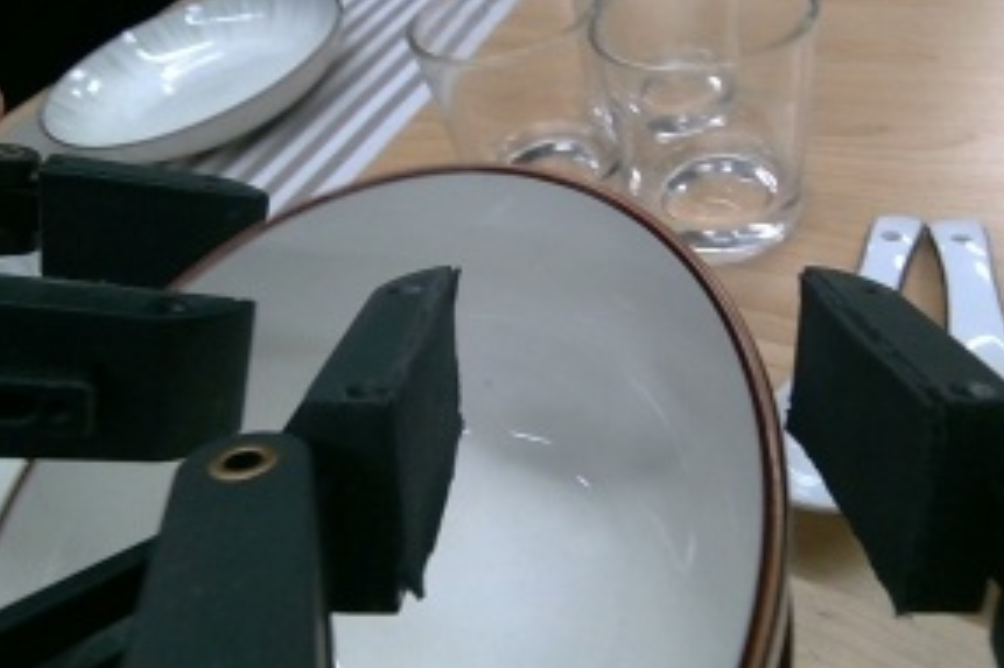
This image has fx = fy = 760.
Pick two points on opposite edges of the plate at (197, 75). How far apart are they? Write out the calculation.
Actual size ≈ 17.2 cm
Edges: (53, 141), (341, 13)
Size in pixels = sqrt((341 - 53)^2 + (141 - 13)^2) = 315 px
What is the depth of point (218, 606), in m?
0.048
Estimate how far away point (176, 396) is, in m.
0.093
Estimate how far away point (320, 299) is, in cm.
13.1
